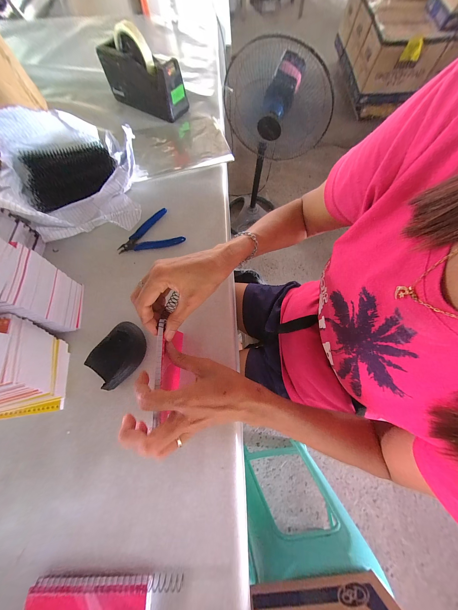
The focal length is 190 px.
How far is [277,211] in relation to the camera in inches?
13.03

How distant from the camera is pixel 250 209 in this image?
4.271ft

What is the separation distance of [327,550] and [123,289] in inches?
27.75

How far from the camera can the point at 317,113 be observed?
676 mm

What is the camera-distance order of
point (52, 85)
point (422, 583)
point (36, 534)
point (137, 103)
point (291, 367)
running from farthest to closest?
point (422, 583) > point (52, 85) > point (137, 103) > point (291, 367) > point (36, 534)

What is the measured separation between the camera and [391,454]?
24.1cm

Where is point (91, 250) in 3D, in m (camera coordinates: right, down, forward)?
(-0.254, -0.101, 0.358)

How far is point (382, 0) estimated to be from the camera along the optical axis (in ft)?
3.656

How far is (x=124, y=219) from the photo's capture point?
37.2 cm

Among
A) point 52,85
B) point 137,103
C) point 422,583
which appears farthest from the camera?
point 422,583

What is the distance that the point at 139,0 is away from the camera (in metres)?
0.666

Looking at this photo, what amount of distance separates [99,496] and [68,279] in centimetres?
30.5

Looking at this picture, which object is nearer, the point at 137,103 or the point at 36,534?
the point at 36,534

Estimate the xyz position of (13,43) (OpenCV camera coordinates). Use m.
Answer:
(-0.796, -0.964, 0.717)

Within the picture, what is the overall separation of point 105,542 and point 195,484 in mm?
116

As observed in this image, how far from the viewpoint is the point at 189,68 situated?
56.8 centimetres

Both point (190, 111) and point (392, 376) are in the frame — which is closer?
point (392, 376)

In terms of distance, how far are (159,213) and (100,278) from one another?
167mm

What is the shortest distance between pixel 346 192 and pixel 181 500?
43.5 centimetres

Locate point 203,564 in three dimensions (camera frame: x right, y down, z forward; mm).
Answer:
(-29, 300, 224)

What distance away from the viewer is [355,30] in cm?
121.2

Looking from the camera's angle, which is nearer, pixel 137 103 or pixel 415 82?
pixel 137 103

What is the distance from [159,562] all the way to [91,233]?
0.480m
